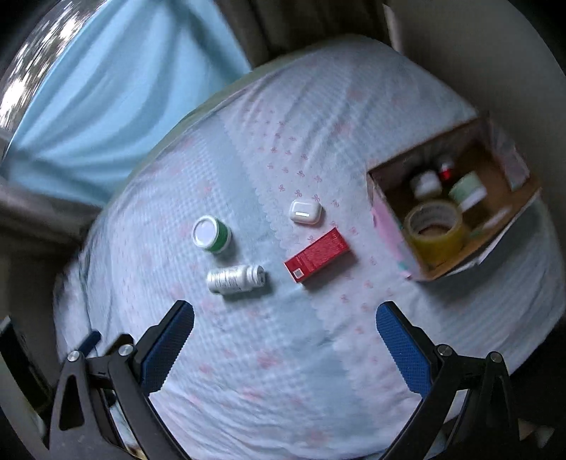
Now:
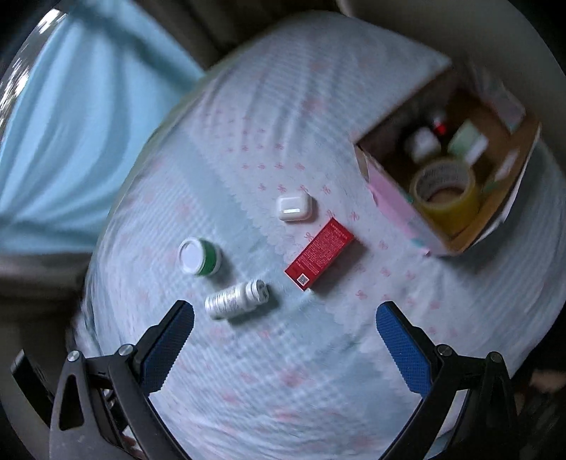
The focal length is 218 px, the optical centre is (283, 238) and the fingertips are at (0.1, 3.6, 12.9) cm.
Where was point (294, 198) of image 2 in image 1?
[307, 204]
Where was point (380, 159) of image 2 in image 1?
[384, 189]
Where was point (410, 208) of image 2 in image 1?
[400, 235]
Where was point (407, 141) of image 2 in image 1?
[413, 179]
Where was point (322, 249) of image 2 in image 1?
[320, 251]
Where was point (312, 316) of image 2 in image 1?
[299, 307]
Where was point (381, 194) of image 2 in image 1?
[380, 218]
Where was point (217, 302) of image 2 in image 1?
[219, 277]
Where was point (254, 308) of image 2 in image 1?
[250, 289]
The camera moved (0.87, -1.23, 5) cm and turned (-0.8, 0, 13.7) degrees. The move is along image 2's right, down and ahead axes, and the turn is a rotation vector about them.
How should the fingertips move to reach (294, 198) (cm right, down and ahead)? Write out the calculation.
Match in image 1: (307, 204)
Lens distortion: small
Without the rotation = (307, 204) rotated by (0.8, 0, -13.7) degrees = (298, 196)
Disparity in x = 298 - 294 = 4 px, too small to triangulate
Estimated depth ≈ 32.8 cm
Right of the camera ≈ 1.8 cm
Down from the camera ≈ -6.2 cm
From the fingertips = (right, down, depth) - fingertips = (1.8, -6.2, 32.8) - (0.1, 3.6, 12.9) = (1.7, -9.8, 19.9) cm
Would the fingertips close on that exact spot? no
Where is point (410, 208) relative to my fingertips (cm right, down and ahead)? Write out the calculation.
Match in image 1: (400, 235)
Lens distortion: too large to triangulate
Estimated depth ≈ 19.6 cm
Right of the camera ≈ 13.1 cm
Down from the camera ≈ -3.1 cm
From the fingertips = (right, down, depth) - fingertips = (13.1, -3.1, 19.6) - (0.1, 3.6, 12.9) = (13.0, -6.7, 6.7) cm
Would the fingertips close on that exact spot? no
